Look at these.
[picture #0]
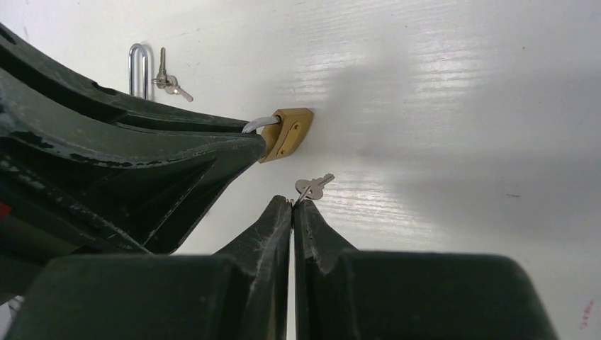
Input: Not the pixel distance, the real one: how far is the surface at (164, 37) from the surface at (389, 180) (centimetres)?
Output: About 22.0 cm.
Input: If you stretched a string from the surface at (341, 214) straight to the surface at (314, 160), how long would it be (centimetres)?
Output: About 4.2 cm, straight-line.
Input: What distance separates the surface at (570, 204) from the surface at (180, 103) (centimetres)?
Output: That's roughly 27.4 cm.
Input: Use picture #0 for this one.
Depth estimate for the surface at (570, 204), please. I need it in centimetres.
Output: About 14.9 cm.
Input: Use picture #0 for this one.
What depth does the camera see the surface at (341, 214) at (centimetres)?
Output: 21.1 cm, roughly.
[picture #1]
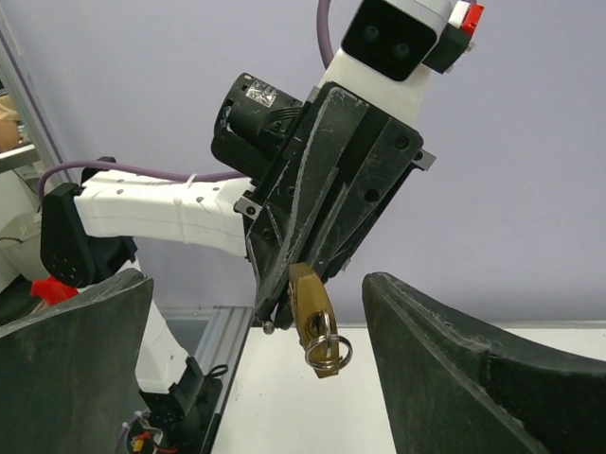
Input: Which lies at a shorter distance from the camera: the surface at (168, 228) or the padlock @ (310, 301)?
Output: The padlock @ (310, 301).
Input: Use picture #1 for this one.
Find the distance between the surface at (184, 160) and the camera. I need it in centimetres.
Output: It's 69.1 cm away.
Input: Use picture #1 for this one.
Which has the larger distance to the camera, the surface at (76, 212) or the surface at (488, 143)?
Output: Farther: the surface at (488, 143)
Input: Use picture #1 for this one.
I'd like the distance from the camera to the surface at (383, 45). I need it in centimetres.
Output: The camera is 21.6 cm from the surface at (383, 45).
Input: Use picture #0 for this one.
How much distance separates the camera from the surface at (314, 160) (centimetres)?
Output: About 21.3 cm.
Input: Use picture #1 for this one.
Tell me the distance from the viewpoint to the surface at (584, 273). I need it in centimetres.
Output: The depth is 72.2 cm.
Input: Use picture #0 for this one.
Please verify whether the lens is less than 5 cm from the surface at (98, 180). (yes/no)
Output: no
